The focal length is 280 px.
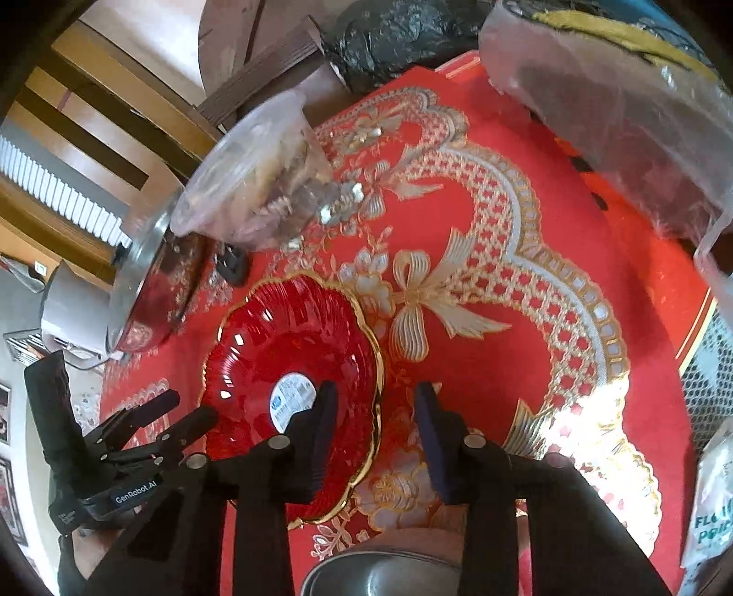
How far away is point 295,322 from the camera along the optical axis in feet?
0.613

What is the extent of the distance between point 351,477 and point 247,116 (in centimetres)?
34.2

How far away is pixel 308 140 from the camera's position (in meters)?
0.198

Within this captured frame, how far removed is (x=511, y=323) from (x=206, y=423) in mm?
211

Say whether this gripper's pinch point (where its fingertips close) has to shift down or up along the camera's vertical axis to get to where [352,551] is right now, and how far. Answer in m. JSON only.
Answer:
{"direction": "down", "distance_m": 0.059}

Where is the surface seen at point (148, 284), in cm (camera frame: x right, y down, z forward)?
(-25.5, -3.5, 24.4)

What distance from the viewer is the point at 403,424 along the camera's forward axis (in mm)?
142

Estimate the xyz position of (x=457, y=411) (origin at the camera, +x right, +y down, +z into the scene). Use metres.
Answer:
(0.042, 0.048, 0.131)

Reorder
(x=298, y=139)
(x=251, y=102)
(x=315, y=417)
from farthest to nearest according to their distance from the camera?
1. (x=251, y=102)
2. (x=298, y=139)
3. (x=315, y=417)

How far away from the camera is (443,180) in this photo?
7.31 inches

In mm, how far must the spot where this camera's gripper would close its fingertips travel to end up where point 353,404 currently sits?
32

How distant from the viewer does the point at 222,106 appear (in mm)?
500

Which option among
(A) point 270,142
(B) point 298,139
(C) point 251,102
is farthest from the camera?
(C) point 251,102

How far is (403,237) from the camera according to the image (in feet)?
0.604

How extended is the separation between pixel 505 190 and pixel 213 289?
12.23 inches

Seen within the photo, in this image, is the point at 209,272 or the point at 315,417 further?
the point at 209,272

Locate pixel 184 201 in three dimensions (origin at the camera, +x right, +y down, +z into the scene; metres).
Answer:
(-0.189, -0.114, 0.219)

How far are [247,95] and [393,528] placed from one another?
847 mm

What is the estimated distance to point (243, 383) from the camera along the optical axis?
204mm

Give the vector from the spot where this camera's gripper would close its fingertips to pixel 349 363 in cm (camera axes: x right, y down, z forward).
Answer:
(-1.6, -0.8, 3.6)

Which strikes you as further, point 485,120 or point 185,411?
point 185,411

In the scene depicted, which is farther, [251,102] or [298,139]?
[251,102]

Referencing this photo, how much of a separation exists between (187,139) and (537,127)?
0.912 meters

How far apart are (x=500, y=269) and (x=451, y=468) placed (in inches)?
4.42

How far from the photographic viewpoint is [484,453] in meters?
0.073

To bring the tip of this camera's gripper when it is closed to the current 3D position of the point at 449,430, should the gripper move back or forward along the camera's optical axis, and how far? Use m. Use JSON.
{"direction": "back", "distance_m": 0.042}

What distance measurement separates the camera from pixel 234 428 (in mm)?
189
